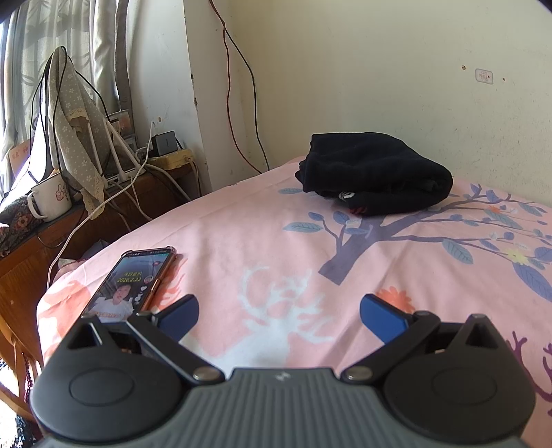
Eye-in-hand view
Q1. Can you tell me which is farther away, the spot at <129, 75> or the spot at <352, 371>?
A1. The spot at <129, 75> is further.

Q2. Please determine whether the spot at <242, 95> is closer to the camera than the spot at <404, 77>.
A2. No.

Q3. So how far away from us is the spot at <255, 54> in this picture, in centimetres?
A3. Around 50.9 cm.

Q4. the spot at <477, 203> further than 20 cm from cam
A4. Yes.

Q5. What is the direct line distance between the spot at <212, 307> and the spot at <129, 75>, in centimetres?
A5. Approximately 95.8 cm.

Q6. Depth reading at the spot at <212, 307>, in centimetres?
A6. The depth is 21.3 cm.

